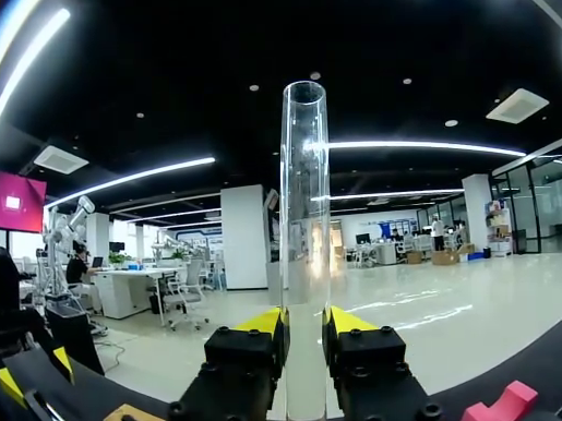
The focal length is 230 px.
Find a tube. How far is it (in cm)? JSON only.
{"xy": [306, 290], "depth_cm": 10.3}
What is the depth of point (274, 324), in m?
0.098
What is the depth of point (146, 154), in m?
2.854
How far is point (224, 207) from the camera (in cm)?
499.6
